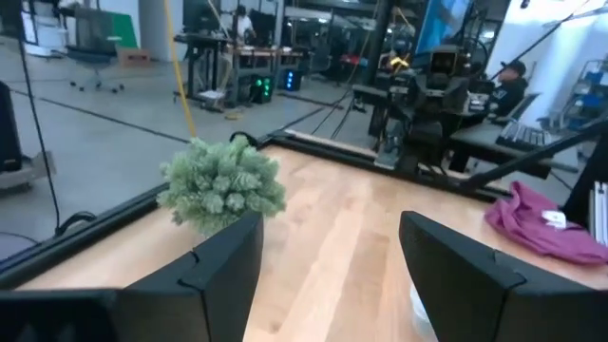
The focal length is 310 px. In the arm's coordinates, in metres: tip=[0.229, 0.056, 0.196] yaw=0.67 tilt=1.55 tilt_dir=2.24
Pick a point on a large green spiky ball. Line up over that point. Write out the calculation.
Large green spiky ball: at (220, 175)
Spot straight below the gripper: below the image
Gap right in the image ≈ -0.094 m
Gap up in the image ≈ 0.223 m
Image right, in the arm's axes = (cos(yaw), sin(yaw)) = (cos(0.67), sin(0.67)) = (0.784, 0.621)
Image up, in the arm's axes = (-sin(yaw), cos(yaw)) = (-0.621, 0.784)
Move = gap right × image right + gap up × image up = -0.094 × (0.784, 0.621) + 0.223 × (-0.621, 0.784) = (-0.212, 0.116) m
New position = tip + move = (0.229, 0.056) + (-0.212, 0.116) = (0.017, 0.172) m
Length of the move = √((-0.212)² + 0.116²) = 0.242 m
Lined up already (within 0.02 m)? 0.242 ≥ 0.02, so no
